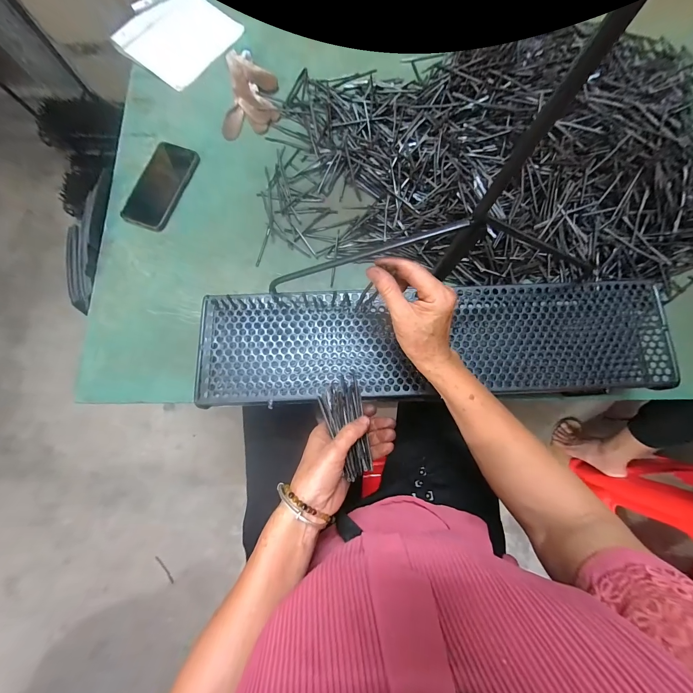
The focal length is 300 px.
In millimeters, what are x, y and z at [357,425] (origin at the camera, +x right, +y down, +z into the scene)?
(12, 87, 325)

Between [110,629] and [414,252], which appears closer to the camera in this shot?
[414,252]

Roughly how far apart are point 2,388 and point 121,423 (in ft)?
1.376

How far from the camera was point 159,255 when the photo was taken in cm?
50.0

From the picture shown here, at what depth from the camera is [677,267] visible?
1.661ft

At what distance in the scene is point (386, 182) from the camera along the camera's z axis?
1.669 feet

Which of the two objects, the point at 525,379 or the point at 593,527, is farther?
the point at 525,379

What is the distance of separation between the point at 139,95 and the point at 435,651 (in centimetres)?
90.2

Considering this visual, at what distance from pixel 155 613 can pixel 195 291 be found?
110.0cm

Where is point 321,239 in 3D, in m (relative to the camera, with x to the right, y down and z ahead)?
(-0.043, -0.182, 0.503)

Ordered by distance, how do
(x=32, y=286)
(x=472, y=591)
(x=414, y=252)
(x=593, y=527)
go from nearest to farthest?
(x=472, y=591)
(x=593, y=527)
(x=414, y=252)
(x=32, y=286)

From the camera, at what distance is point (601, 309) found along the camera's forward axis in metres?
0.392

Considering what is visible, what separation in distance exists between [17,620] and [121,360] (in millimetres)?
1182

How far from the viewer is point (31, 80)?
3.544 ft

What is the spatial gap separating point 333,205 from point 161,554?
113.6 cm

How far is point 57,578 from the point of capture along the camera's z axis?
3.046 ft

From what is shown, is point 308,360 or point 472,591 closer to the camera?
point 472,591

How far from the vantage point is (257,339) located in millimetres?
382

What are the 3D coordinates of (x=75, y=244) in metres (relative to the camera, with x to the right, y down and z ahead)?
(-0.454, -0.171, 0.497)

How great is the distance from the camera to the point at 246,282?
0.487 meters

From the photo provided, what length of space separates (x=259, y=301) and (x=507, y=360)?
0.330 meters

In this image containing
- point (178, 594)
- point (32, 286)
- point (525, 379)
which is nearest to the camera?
point (525, 379)

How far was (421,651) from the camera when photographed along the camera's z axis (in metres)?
0.191
